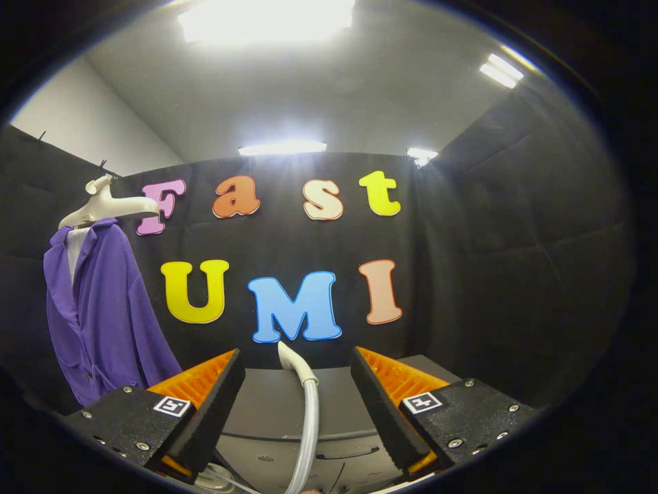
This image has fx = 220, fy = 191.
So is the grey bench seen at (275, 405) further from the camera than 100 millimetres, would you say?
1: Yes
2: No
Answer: 1
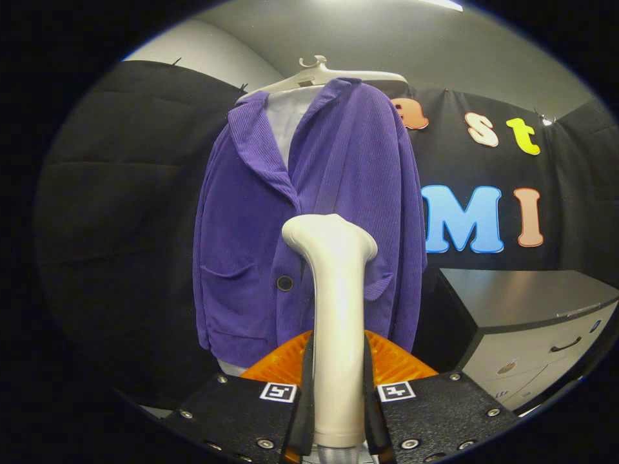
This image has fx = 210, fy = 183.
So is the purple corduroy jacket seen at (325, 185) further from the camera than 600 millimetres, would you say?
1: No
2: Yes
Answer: 1
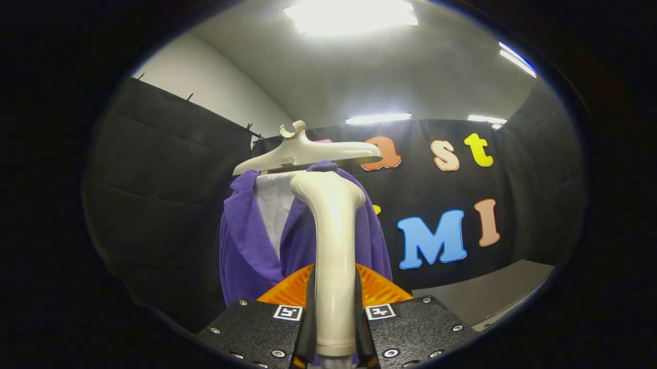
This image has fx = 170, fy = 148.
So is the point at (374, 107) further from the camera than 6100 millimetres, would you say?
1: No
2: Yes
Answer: 1
